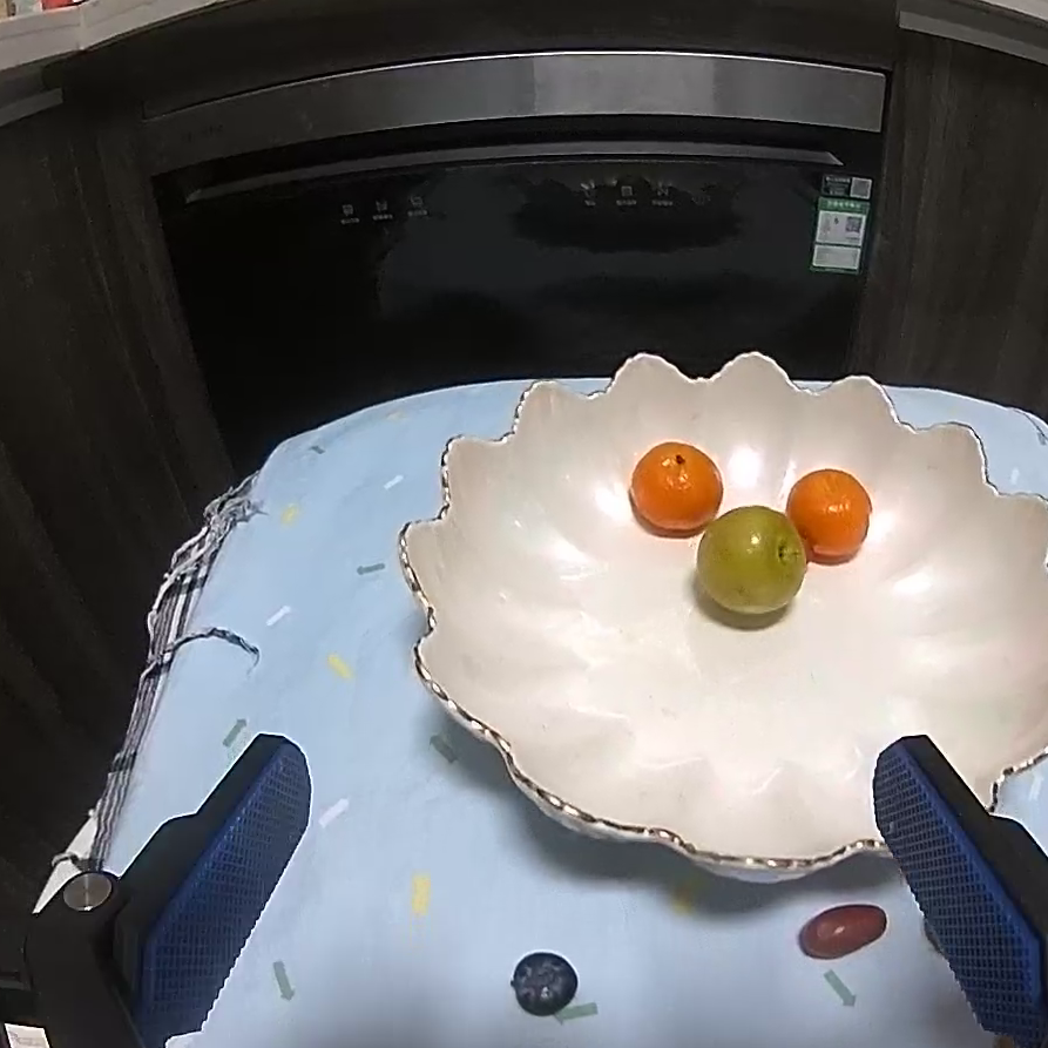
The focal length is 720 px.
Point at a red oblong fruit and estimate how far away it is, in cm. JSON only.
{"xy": [844, 930], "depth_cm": 20.8}
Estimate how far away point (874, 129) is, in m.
0.456
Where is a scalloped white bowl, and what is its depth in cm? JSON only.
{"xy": [600, 707], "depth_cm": 28.7}
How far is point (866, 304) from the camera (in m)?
0.565
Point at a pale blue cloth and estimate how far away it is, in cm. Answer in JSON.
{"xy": [320, 633], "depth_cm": 32.2}
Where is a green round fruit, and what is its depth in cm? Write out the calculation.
Pixel: (750, 560)
Edges: (751, 506), (751, 617)
Apparent size = 617 - 506 = 111 px
Real size: about 4.8 cm
Distance = focal length * real size / apparent size = 720 * 4.8 / 111 = 31.1 cm
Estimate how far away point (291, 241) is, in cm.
50.7
